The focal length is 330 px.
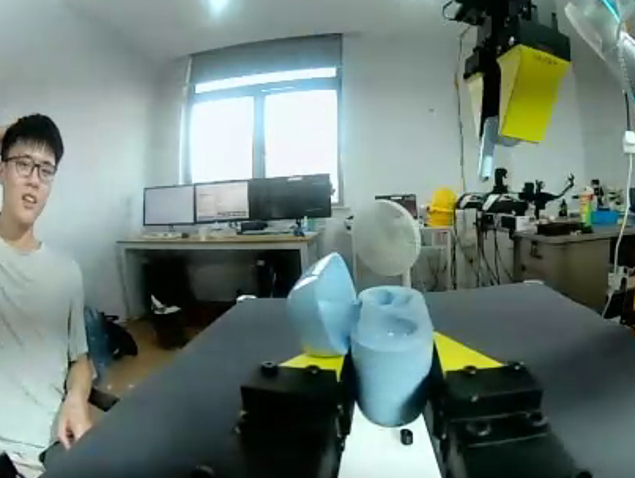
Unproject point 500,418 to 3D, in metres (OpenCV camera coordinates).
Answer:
(0.043, 0.047, 0.065)

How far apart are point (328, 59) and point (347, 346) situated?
3.10 m

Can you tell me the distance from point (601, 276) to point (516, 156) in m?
1.62

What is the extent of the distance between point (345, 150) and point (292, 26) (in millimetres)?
1255

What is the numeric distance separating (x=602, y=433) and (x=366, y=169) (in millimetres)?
2743

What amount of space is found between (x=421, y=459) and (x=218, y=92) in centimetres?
342.3

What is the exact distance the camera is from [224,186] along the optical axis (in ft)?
8.49

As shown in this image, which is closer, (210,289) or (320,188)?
(320,188)

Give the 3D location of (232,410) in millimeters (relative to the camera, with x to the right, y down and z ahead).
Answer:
(-101, 185, 320)

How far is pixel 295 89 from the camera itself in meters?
2.89

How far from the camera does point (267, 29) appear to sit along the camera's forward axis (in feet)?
8.31

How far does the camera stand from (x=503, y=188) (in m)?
1.83

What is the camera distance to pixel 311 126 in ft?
9.57

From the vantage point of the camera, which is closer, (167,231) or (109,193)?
(109,193)

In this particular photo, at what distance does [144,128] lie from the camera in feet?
9.03

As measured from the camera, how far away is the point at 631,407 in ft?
0.58

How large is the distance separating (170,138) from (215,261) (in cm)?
128.4

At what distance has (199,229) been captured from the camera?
2.67m

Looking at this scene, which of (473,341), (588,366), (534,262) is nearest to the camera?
(588,366)

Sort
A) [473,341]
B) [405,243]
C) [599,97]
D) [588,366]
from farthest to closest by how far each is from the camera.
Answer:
[599,97] → [405,243] → [473,341] → [588,366]

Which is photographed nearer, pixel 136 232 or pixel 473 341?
pixel 473 341

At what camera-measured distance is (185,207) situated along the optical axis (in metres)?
2.62

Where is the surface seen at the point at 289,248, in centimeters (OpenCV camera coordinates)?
(-18.5, 6.2, 214.7)
